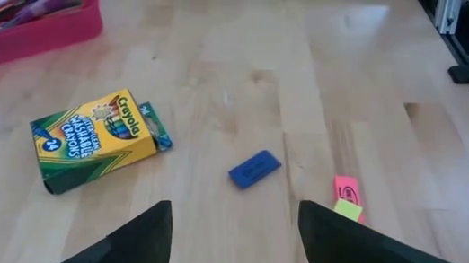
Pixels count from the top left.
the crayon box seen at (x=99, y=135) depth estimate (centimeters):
26
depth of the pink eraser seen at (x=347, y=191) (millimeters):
257
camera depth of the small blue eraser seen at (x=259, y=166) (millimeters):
272
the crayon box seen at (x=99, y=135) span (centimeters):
12
